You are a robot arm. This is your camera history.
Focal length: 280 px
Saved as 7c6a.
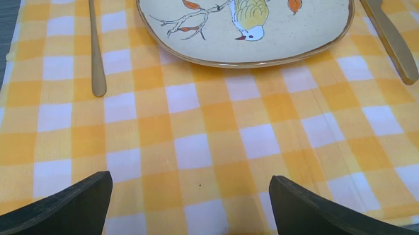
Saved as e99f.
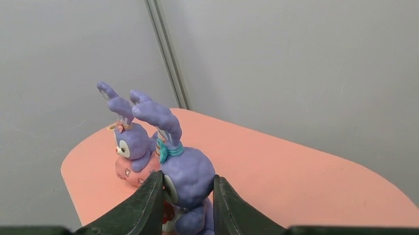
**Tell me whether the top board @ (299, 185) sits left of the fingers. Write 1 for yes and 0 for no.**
0

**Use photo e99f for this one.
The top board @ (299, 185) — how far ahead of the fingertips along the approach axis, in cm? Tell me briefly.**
Approx. 2.3 centimetres.

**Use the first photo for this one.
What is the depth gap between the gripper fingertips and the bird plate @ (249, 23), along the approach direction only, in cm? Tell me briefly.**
The bird plate @ (249, 23) is 17.5 centimetres ahead.

